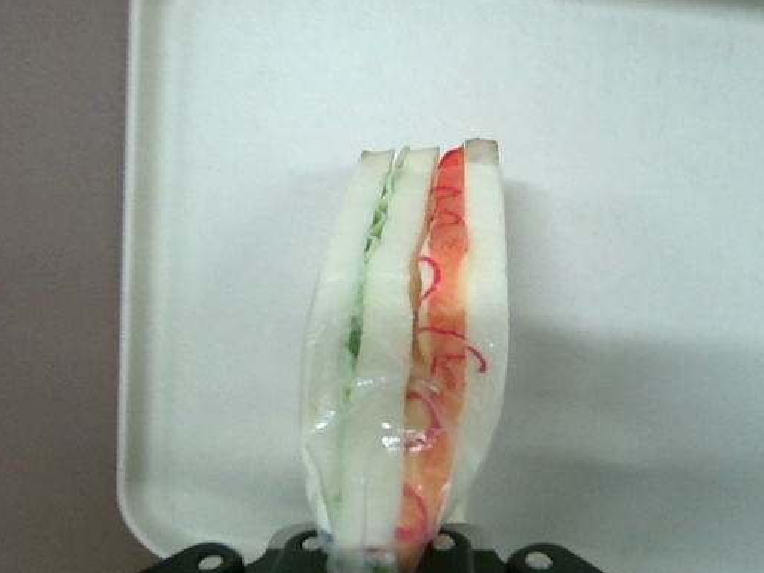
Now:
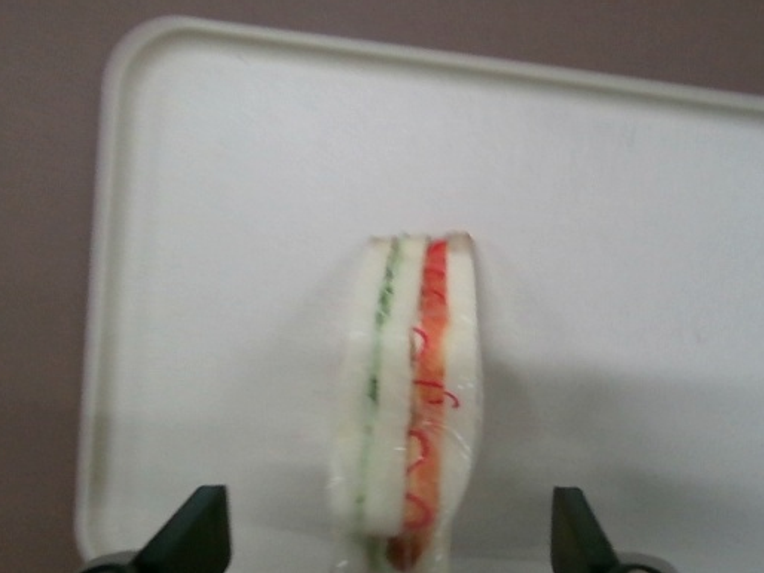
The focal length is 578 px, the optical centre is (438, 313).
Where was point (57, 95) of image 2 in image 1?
[79, 22]
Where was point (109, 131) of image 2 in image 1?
[136, 60]
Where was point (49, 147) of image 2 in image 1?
[74, 81]
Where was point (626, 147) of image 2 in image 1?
[723, 62]
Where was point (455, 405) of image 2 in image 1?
moved
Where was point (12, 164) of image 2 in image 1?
[36, 100]
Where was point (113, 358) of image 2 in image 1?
[149, 311]
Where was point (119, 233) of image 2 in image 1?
[151, 175]
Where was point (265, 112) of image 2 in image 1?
[306, 32]
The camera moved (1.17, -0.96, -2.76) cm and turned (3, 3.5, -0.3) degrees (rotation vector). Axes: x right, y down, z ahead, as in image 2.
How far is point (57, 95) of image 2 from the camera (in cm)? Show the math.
Match in image 1: (79, 22)
Lens distortion: small
Without the rotation = (79, 22) rotated by (-3, -3.5, 0.3) degrees = (40, 46)
Shift in y = 46 - 95 = -49 px
Pixels from centre = 46 - 313 = -267 px
Depth = (focal length * move down - pixels from centre * move ahead) / shift = (578 * (-0.96) - (-267) * (-2.76)) / (-49) = (-554.88 - 736.92) / (-49) = -1291.8 / (-49) = 26.4 cm
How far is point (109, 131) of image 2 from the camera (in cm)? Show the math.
Match in image 1: (136, 60)
Lens distortion: small
Without the rotation = (136, 60) rotated by (-3, -3.5, 0.3) degrees = (98, 86)
Shift in y = 86 - 131 = -45 px
Pixels from centre = 86 - 313 = -227 px
Depth = (focal length * move down - pixels from centre * move ahead) / shift = (578 * (-0.96) - (-227) * (-2.76)) / (-45) = (-554.88 - 626.52) / (-45) = -1181.4 / (-45) = 26.3 cm
